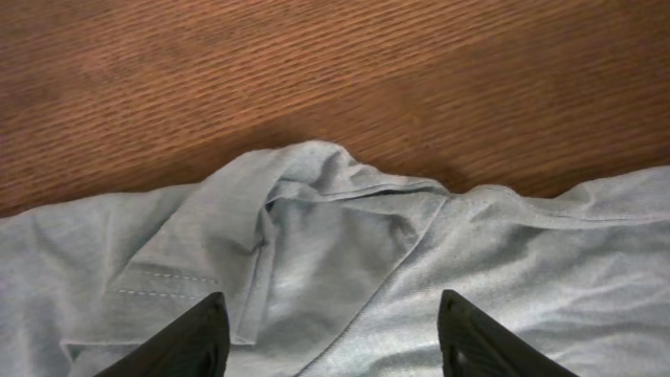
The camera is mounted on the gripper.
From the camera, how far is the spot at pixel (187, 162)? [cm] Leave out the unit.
12.8
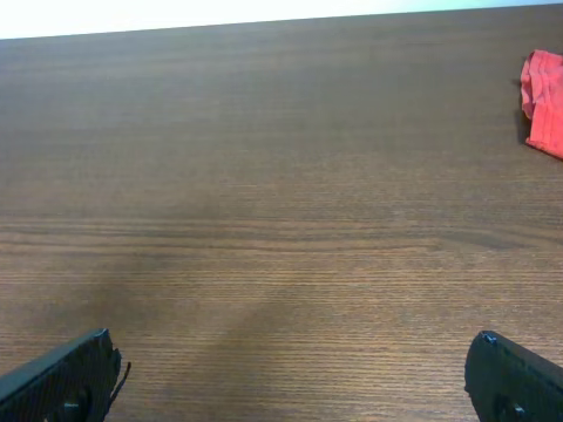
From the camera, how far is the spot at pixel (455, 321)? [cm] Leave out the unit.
22.6
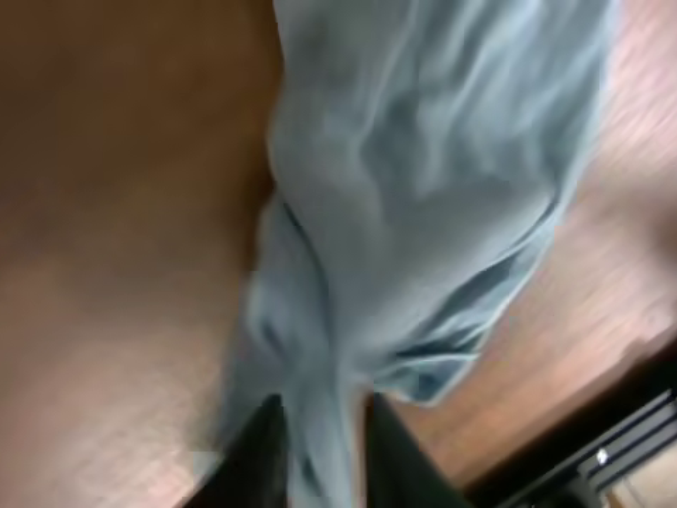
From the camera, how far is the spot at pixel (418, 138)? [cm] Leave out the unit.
23.3
